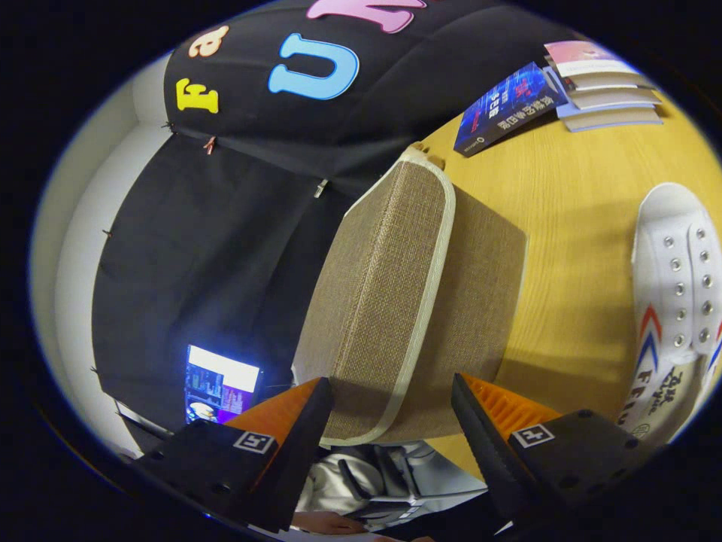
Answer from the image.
**Range to the storage box at pixel 400,301?
A: 0.157 m
B: 0.289 m**
A

**The table at pixel 573,248: less than 0.4 m from camera?
A: No
B: Yes**
B

**Camera distance of the point at 466,450?
A: 0.185 m
B: 0.360 m**
A

